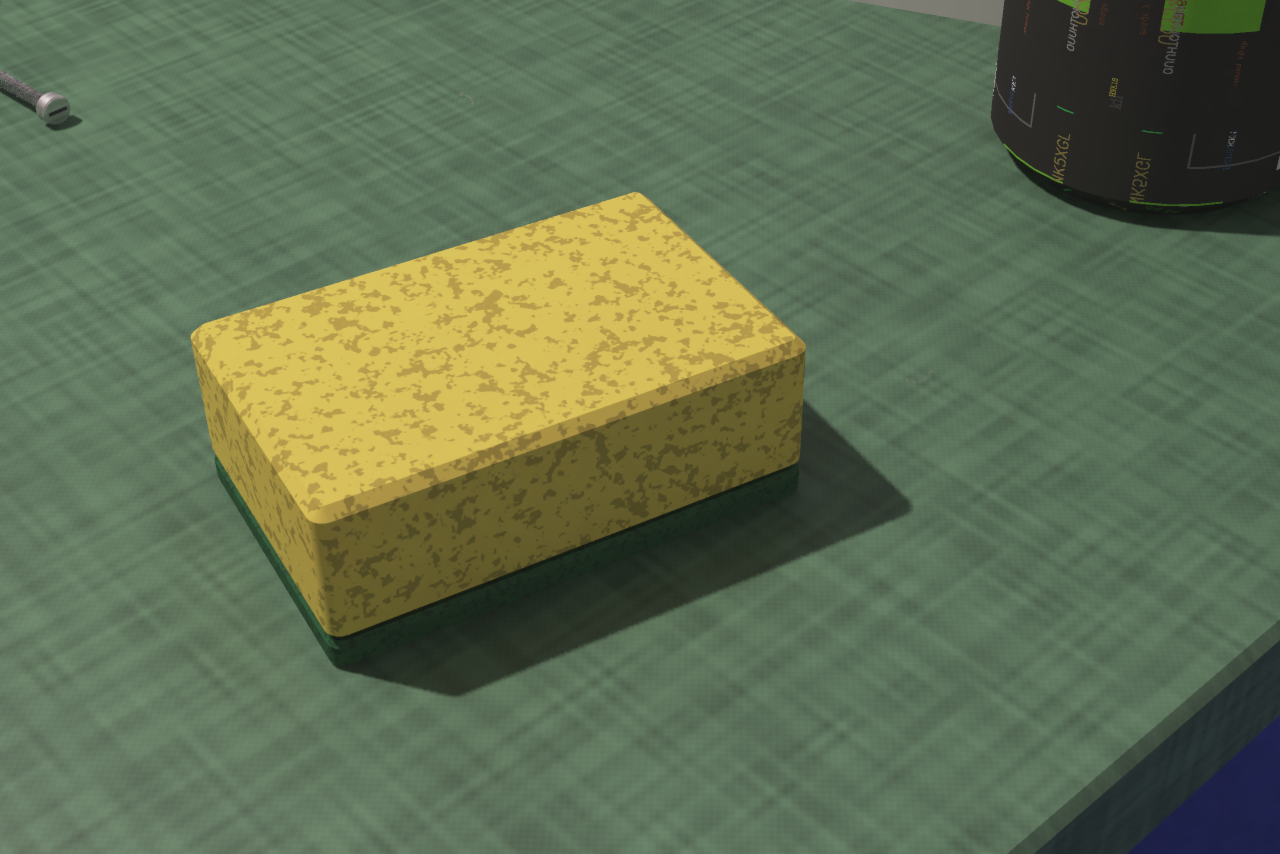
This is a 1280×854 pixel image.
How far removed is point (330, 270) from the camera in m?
0.416

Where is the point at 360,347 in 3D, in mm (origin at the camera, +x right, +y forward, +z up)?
(-50, 333, 14)

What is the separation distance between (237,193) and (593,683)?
0.180 metres

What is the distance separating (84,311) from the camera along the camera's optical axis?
40.4 cm

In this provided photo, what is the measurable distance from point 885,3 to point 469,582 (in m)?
0.257

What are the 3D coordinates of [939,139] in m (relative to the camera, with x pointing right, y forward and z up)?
(0.073, 0.458, 0.070)

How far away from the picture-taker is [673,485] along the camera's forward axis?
33.6 cm

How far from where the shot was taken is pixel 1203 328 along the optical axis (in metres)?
0.395

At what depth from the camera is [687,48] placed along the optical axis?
496 mm

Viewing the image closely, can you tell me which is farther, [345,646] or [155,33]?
[155,33]

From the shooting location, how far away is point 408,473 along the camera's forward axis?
1.003 ft

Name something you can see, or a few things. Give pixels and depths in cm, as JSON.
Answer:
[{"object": "sponge", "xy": [497, 419], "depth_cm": 31.7}]

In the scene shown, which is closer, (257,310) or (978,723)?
(978,723)

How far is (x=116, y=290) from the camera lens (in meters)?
0.410

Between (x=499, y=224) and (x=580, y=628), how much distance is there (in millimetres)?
132

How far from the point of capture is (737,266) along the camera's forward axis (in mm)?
415

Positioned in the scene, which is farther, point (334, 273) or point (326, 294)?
point (334, 273)

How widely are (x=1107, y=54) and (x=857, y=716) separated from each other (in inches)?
6.77
